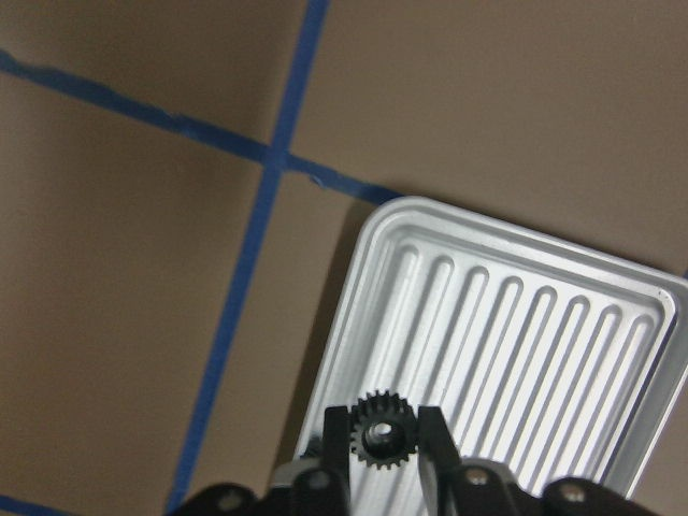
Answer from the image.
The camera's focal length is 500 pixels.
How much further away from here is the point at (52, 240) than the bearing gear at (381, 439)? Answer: approx. 10.6 cm
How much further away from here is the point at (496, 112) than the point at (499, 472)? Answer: approx. 13.3 cm
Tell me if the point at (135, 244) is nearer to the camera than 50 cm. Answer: yes
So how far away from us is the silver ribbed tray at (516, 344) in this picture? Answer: approx. 28.0 cm
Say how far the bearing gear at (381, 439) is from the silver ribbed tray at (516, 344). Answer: approx. 15.1 cm
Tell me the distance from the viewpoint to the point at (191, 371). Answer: approx. 27.9 cm
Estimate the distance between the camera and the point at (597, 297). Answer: approx. 27.5 cm
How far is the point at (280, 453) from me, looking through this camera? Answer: approx. 29.2 cm
